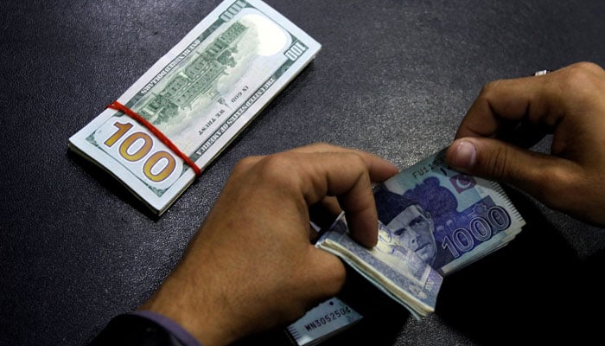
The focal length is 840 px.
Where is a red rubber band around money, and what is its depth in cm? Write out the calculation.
Position in the image: (156, 133)
Edge pixels: (113, 101), (200, 170)
Size in pixels = √((200 - 113)² + (170 - 101)²) = 111 px
Actual size ≈ 6.6 cm
Distance from the camera = focal length · actual size / size in pixels = 840 · 6.6 / 111 = 49.9 cm
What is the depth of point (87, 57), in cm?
51.4
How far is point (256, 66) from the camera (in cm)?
51.5
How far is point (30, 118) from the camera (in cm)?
49.6
